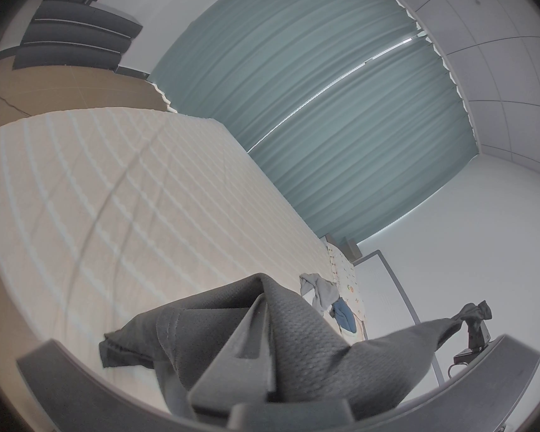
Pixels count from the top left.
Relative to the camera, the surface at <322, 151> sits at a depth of 150.5 centimeters.
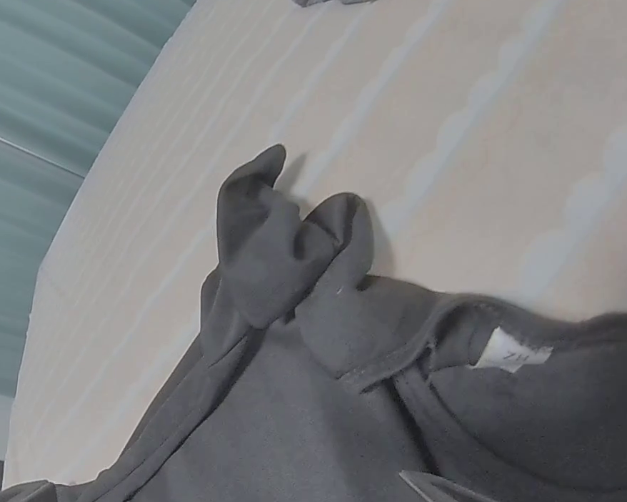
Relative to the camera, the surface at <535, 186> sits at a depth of 15.4 centimeters.
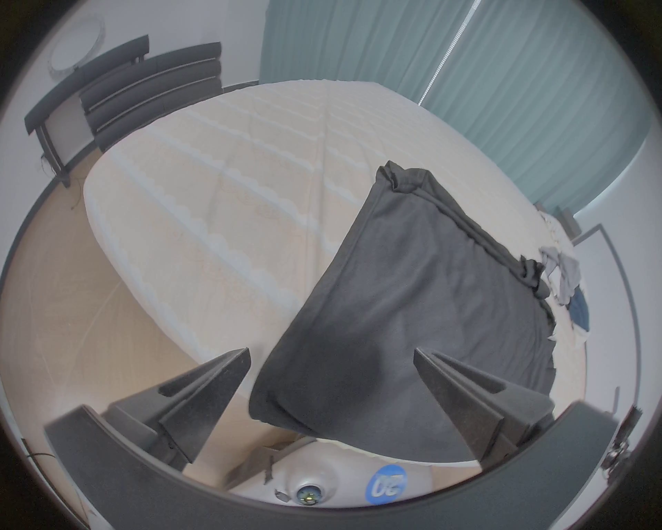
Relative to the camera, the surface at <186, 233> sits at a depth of 13.8 centimeters.
